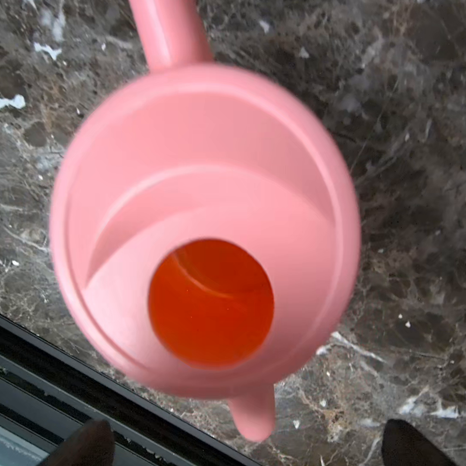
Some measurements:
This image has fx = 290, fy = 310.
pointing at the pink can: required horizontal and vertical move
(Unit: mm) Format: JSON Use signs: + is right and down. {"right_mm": -11, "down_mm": -62}
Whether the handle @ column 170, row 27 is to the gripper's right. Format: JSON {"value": false}
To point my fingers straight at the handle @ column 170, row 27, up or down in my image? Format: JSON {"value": "up"}
